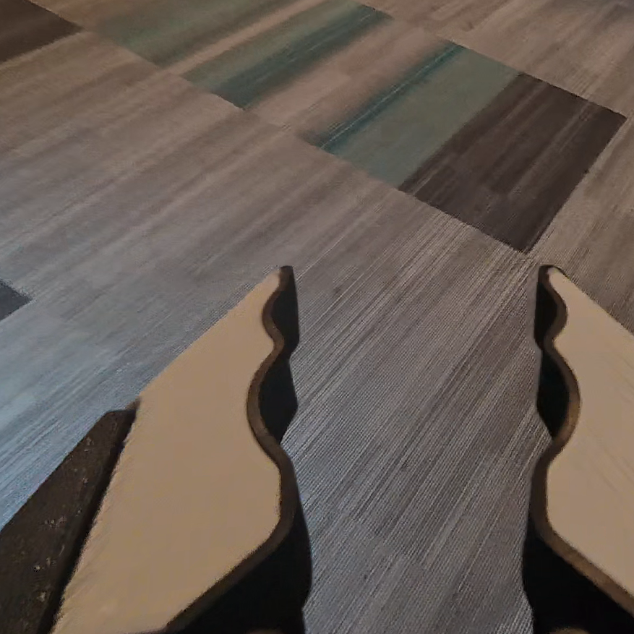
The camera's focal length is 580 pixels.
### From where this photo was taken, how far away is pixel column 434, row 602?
1.08 meters

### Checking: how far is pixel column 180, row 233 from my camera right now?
1.71 meters

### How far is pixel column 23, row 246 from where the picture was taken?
1.69 meters

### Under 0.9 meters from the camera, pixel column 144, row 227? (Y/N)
N

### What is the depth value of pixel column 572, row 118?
2.06 meters

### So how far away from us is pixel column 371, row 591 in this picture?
1.10 meters

